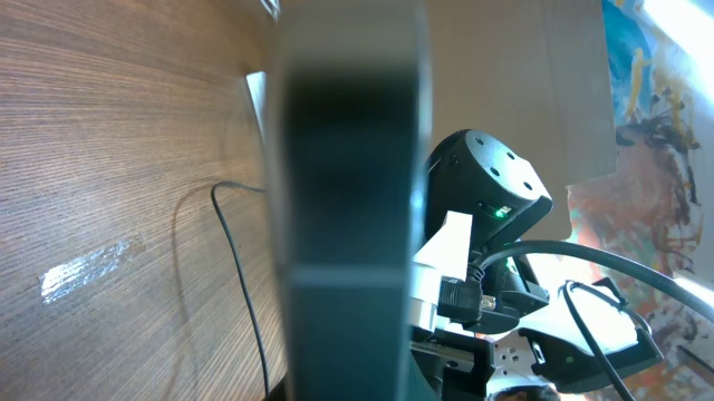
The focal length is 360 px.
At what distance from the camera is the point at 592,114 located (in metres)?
0.978

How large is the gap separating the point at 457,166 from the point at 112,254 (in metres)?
0.246

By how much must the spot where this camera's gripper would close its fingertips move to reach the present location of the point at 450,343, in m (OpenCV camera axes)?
(0.048, 0.038, 0.088)

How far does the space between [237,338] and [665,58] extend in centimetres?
308.7

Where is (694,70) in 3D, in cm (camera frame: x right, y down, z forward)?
(220.3, -86.0, 234.7)

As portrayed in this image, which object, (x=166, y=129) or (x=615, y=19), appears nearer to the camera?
(x=166, y=129)

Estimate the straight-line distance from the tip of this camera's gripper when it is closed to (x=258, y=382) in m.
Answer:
0.039

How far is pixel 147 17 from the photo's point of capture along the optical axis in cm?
35.7

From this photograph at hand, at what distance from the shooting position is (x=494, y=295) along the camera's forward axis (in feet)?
0.815

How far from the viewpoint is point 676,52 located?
233.3cm

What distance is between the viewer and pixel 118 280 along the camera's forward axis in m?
0.258

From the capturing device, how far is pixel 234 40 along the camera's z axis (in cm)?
57.1

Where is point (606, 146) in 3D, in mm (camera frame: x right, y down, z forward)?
(690, -154, 996)

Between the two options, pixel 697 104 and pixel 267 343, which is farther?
pixel 697 104

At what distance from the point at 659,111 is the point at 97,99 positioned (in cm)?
307.9

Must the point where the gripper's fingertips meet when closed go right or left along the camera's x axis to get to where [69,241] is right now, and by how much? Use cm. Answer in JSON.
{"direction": "left", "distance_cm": 18.2}

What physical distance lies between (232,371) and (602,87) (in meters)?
1.104

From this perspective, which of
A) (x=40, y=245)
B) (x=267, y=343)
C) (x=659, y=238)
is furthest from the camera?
(x=659, y=238)

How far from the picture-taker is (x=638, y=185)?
7.904ft

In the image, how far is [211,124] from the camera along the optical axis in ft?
1.445

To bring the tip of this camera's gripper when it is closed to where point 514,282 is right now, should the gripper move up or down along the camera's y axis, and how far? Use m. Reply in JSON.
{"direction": "down", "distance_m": 0.024}

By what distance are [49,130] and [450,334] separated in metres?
0.273

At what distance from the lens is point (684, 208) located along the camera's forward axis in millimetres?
2461

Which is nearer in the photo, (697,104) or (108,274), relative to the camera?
(108,274)

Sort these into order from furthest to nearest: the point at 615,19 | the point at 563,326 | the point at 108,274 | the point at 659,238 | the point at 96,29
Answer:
the point at 659,238
the point at 615,19
the point at 563,326
the point at 96,29
the point at 108,274

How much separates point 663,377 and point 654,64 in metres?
2.264

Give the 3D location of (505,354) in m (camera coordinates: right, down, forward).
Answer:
(0.170, 0.175, 0.412)
